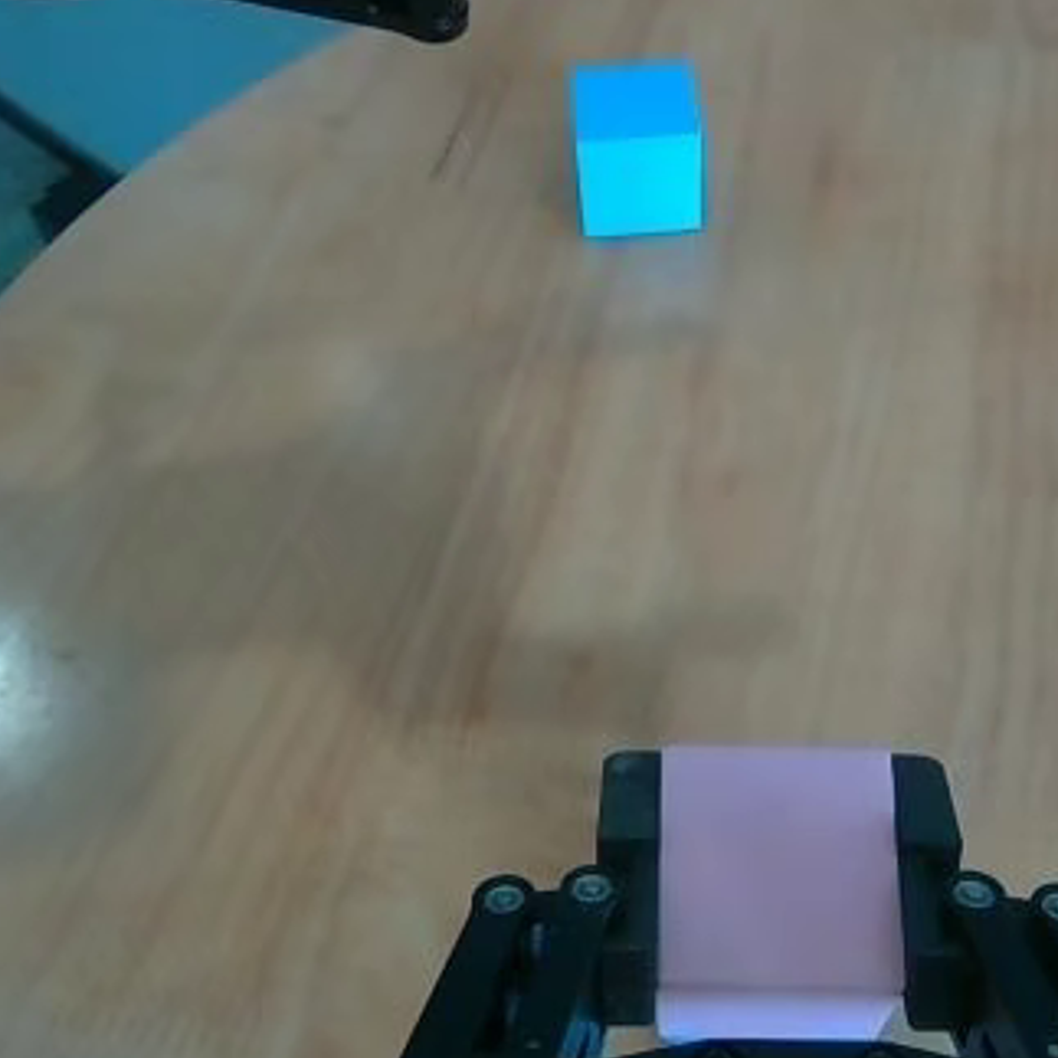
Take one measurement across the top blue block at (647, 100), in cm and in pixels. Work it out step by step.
Real span ≈ 3.0 cm
Endpoints: (575, 105), (696, 97)
Apparent span = √((696 − 575)² + (105 − 97)²) = 121 px
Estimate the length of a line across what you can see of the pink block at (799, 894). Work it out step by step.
Real span ≈ 2.8 cm
Endpoints: (663, 894), (895, 894)
Apparent span = 895 − 663 = 232 px
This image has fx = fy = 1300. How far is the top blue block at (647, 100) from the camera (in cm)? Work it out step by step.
Distance = focal length × real span ÷ apparent span = 1300 × 3.0 ÷ 121 = 32.2 cm
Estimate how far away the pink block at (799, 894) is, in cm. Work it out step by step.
Distance = focal length × real span ÷ apparent span = 1300 × 2.8 ÷ 232 = 15.7 cm
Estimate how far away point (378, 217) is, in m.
0.34
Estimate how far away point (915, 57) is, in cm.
38.0
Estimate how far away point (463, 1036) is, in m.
0.12
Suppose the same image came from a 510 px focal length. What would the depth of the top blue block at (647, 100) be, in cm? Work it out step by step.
Distance = focal length × real span ÷ apparent span = 510 × 3.0 ÷ 121 = 12.6 cm
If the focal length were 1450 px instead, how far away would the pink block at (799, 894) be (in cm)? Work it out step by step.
Distance = focal length × real span ÷ apparent span = 1450 × 2.8 ÷ 232 = 17.5 cm
